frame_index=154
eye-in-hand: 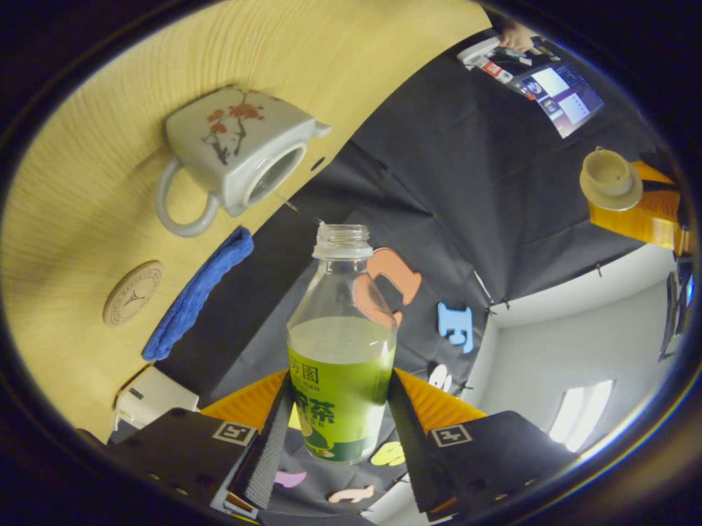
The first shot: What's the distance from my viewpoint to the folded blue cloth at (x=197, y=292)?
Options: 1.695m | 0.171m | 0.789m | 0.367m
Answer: 0.367m
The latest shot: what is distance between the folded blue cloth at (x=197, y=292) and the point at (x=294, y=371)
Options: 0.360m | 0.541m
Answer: 0.360m
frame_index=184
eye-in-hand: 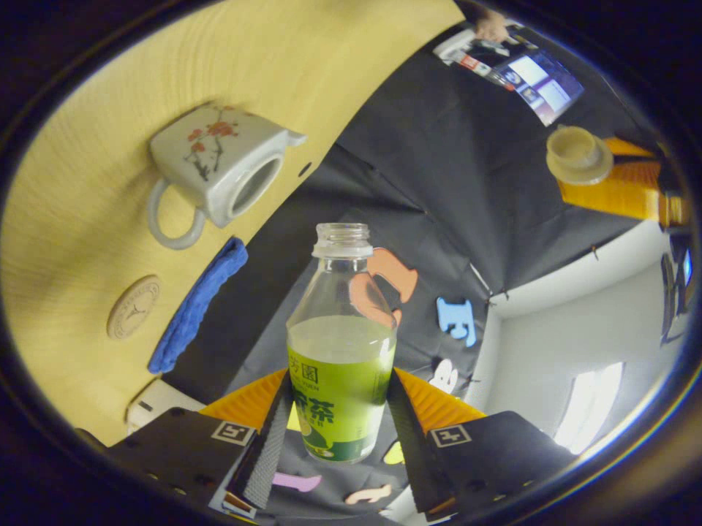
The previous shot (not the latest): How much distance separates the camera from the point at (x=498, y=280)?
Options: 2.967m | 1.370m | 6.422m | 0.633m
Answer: 1.370m
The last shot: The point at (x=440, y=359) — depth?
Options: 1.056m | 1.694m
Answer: 1.056m
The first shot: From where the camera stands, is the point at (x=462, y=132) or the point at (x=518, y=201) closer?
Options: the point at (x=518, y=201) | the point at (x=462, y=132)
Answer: the point at (x=462, y=132)
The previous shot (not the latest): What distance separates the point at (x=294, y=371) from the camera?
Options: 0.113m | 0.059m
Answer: 0.113m
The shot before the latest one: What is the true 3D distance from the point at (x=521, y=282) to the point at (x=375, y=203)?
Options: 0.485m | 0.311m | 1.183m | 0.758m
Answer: 1.183m
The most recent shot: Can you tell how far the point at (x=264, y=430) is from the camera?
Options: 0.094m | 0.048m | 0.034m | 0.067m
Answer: 0.067m
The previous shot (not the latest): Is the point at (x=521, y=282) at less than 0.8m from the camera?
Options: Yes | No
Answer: No
